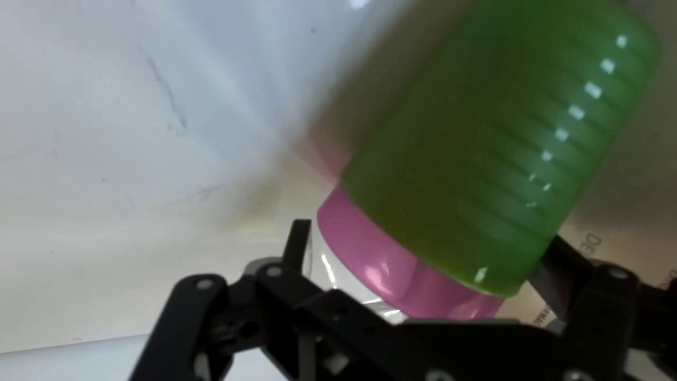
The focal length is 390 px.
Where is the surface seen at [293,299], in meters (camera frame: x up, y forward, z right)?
(-0.028, 0.100, -0.012)

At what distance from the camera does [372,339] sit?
3.20 inches

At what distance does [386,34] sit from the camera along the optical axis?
0.140 meters

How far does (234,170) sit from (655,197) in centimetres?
15.9

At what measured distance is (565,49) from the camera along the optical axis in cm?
11.1

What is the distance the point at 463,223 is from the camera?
11.9cm

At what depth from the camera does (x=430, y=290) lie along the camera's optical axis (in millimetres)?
141

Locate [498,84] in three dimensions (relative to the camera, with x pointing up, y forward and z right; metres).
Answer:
(0.032, 0.116, 0.047)

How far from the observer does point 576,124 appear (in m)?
0.115

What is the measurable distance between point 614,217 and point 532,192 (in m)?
0.061

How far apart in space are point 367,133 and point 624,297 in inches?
4.06

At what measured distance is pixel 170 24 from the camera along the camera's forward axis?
0.396 ft

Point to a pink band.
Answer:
(391, 259)

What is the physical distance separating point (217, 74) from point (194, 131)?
24 millimetres

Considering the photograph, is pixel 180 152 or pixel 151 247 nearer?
pixel 180 152

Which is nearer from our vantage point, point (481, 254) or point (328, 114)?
point (481, 254)

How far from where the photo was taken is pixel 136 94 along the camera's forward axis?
130 mm

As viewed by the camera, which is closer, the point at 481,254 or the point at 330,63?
the point at 481,254
